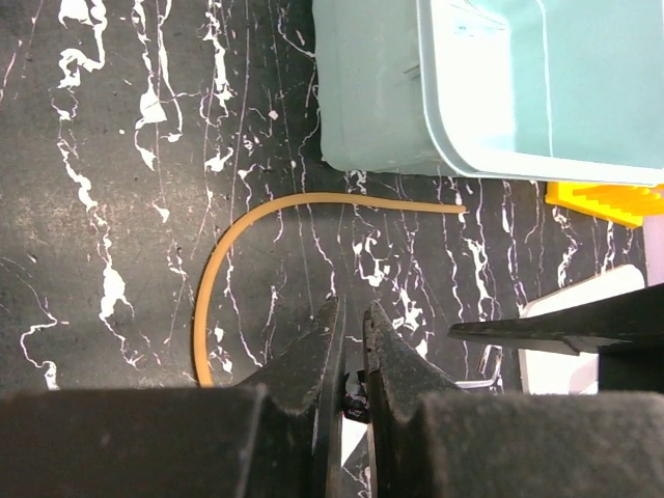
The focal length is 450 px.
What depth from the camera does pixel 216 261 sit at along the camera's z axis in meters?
0.288

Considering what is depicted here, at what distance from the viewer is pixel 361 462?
1.158 ft

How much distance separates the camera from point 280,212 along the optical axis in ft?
1.046

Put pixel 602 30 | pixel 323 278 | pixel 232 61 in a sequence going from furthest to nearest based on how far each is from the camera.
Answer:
pixel 602 30 → pixel 323 278 → pixel 232 61

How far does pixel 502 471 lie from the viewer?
2.9 cm

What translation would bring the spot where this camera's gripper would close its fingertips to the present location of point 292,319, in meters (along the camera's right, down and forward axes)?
(-0.035, 0.031, 0.173)

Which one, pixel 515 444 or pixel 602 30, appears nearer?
pixel 515 444

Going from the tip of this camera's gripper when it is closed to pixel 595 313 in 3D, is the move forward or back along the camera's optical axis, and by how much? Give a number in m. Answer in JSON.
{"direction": "forward", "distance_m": 0.025}

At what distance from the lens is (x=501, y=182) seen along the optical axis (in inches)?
18.04

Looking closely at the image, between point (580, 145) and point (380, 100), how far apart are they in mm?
267

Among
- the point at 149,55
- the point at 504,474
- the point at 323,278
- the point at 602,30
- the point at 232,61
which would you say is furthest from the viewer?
the point at 602,30

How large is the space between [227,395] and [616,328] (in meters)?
0.179

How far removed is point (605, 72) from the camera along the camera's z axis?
39.4 centimetres

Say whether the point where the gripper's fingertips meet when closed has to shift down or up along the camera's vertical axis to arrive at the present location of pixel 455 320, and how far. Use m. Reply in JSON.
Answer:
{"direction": "down", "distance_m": 0.048}

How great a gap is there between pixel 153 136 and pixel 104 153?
1.14 inches

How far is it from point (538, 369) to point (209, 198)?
0.393 meters

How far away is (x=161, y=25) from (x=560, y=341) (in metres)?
0.282

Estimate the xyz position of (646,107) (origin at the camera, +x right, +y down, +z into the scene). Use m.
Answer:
(0.273, -0.123, 0.368)

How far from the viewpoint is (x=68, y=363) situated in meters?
0.248

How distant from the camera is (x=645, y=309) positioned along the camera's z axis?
16.0 cm

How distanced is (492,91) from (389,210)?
0.185 meters

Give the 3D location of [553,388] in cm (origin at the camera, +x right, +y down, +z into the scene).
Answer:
(25.2, 15.8, 48.9)

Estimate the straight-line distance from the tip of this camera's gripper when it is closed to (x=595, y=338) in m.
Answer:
0.105

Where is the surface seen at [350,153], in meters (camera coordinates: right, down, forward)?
(0.012, -0.063, 0.294)

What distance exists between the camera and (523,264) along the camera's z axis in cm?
47.8

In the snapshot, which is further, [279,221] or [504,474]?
[279,221]
